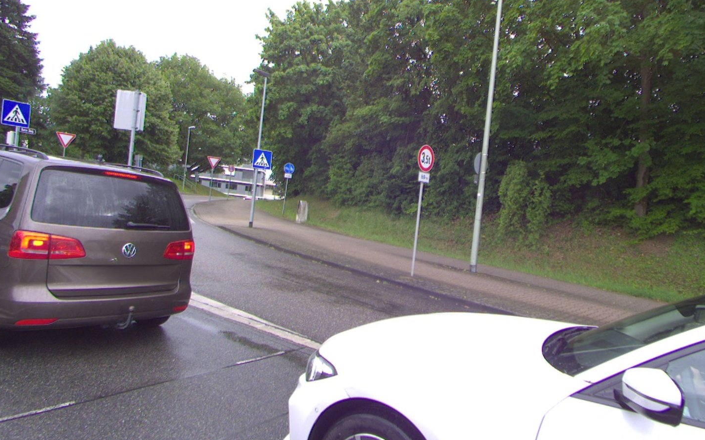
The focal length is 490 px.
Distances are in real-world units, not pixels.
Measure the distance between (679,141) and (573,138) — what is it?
3123mm

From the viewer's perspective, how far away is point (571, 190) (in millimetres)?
18719

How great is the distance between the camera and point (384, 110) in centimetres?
2160

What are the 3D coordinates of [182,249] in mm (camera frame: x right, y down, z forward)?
(-1636, 273, 4888)

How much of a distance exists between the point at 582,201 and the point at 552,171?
4.84ft

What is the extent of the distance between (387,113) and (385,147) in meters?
7.07

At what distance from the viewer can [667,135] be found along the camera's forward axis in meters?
14.4

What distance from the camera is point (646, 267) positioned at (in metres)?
13.9

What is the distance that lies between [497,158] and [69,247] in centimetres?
1768

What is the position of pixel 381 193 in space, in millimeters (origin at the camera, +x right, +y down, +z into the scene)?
(1555, -1306, 25238)

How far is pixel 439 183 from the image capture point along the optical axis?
20.4 meters

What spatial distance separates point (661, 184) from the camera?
14.4m

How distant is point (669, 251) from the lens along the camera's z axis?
46.6 ft

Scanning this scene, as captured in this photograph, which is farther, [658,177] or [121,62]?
[121,62]

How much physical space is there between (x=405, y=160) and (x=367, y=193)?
4448 mm

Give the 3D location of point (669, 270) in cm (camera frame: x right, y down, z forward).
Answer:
(926, 143, 1348)

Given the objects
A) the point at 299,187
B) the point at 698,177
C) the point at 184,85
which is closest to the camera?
the point at 698,177

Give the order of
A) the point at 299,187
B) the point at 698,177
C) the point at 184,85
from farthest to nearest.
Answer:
the point at 184,85, the point at 299,187, the point at 698,177

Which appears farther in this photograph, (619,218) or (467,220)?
(467,220)

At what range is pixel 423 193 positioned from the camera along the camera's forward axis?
78.5 feet

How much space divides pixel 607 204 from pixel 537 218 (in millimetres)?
2510

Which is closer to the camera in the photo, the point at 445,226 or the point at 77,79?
the point at 445,226

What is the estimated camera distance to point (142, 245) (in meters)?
4.51
